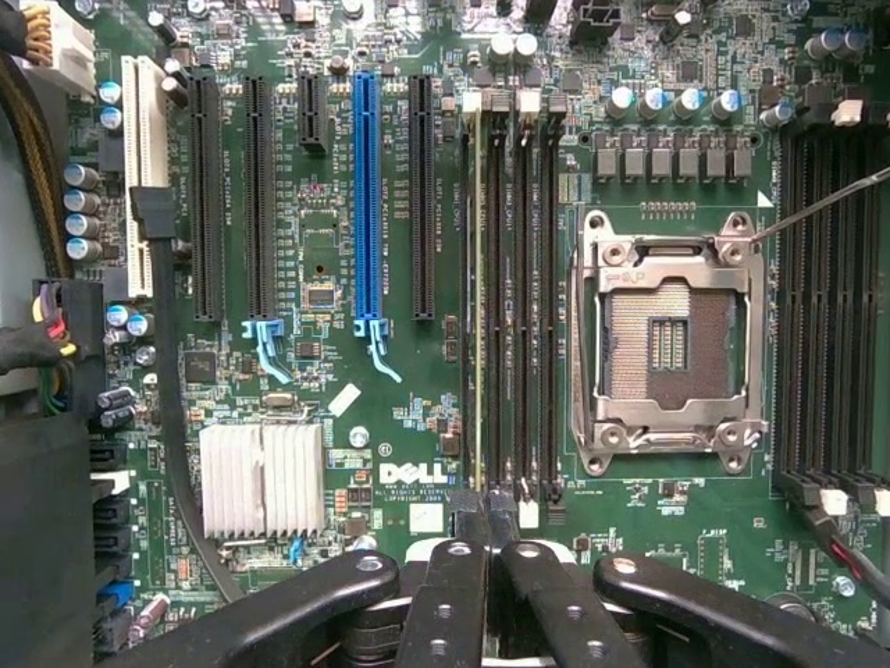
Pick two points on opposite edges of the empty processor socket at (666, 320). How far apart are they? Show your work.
True size ≈ 8.4 cm
Opposite edges: (666, 236), (668, 452)
Apparent size = √((668 - 666)² + (452 - 236)²) = 216 px
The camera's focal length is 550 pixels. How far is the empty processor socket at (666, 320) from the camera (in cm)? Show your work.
Distance from the camera = focal length × true size / apparent size = 550 × 8.4 / 216 = 21.4 cm
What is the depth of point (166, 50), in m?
0.21
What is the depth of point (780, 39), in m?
0.21
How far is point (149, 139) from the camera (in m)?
0.20
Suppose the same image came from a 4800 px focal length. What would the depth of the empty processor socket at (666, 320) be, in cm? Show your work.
Distance from the camera = focal length × true size / apparent size = 4800 × 8.4 / 216 = 186.7 cm
